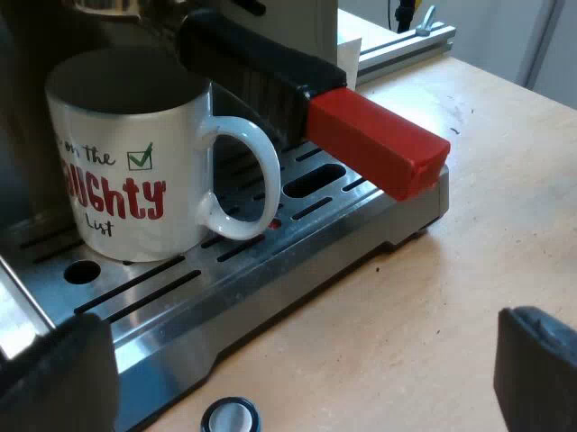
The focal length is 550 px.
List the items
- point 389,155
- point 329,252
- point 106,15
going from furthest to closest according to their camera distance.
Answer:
point 329,252, point 106,15, point 389,155

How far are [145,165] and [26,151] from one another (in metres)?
0.08

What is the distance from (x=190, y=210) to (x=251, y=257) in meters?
0.05

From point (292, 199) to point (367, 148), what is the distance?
19.9 cm

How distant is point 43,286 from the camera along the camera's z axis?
0.29 meters

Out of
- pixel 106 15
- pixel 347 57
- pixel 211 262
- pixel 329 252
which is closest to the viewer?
pixel 106 15

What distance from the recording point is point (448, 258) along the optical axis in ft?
1.38

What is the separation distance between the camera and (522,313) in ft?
0.36

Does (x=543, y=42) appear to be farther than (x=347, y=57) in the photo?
Yes

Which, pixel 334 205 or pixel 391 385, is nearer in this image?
pixel 391 385

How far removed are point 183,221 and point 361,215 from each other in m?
0.12

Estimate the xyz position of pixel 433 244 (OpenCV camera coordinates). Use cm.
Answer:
(10.8, 1.2, 43.1)

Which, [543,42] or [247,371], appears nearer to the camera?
[247,371]

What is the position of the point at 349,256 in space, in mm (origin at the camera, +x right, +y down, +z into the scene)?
(36, 18, 368)

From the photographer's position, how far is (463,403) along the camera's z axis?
0.32 m

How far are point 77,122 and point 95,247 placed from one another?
0.267 ft

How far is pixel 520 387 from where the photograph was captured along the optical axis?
0.11 m

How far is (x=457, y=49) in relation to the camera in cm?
149.0

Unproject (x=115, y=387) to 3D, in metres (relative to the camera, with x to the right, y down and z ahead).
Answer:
(-0.040, 0.035, 0.122)

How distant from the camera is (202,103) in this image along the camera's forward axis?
274 mm

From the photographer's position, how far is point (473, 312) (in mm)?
379

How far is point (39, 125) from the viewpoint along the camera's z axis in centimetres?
30.4

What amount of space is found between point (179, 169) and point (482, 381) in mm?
220
